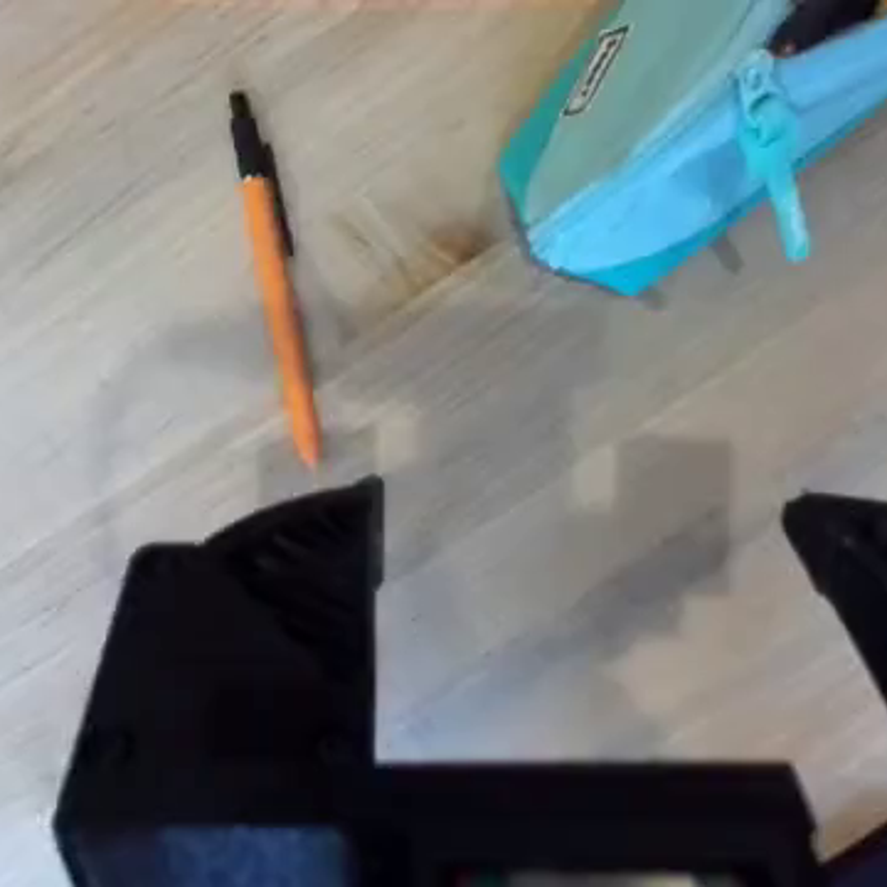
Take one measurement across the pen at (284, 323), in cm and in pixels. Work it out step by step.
Actual span ~ 14.6 cm
Edge pixels: (243, 95), (311, 466)
Span in the image = sqrt((311 - 243)**2 + (466 - 95)**2) = 377 px
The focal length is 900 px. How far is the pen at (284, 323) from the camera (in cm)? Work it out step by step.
Depth = focal length * actual span / span in the image = 900 * 14.6 / 377 = 34.9 cm
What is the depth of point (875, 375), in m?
0.362
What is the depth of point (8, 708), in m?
0.360
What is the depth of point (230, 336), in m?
0.357
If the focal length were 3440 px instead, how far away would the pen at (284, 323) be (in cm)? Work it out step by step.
Depth = focal length * actual span / span in the image = 3440 * 14.6 / 377 = 133.2 cm
